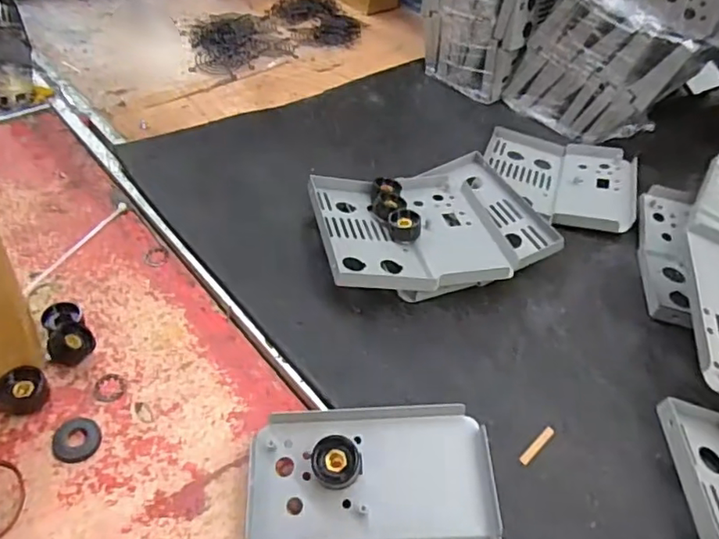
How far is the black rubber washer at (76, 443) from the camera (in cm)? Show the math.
Edges: (51, 440), (101, 440)
True span ≈ 3.5 cm
Apparent span = 101 - 51 = 50 px
Focal length ≈ 570 px
Distance from the camera = focal length · true span / apparent span = 570 · 3.5 / 50 = 39.9 cm
